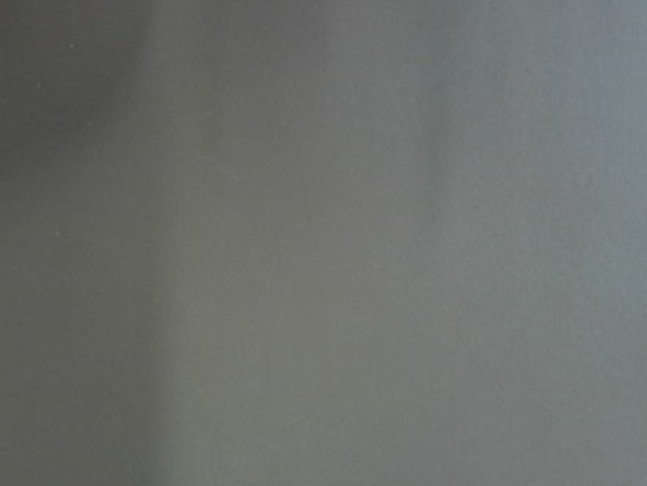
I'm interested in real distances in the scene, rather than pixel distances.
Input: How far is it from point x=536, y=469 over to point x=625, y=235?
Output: Looks like 12.1 cm.
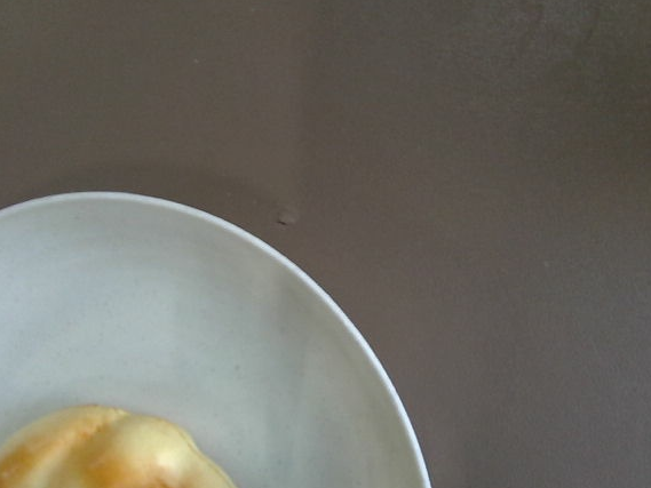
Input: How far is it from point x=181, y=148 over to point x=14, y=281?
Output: Looks like 7.1 cm.
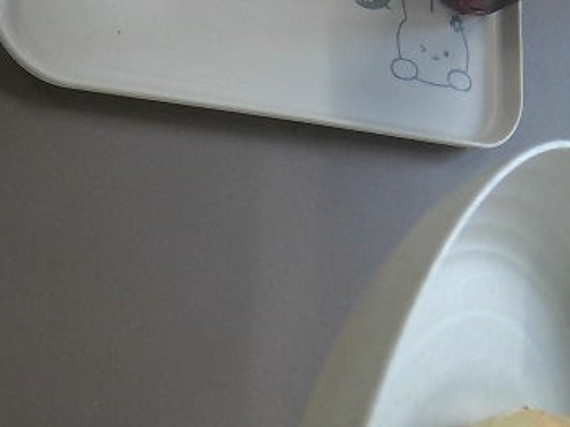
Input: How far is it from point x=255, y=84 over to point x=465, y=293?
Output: Looks like 19.8 cm.
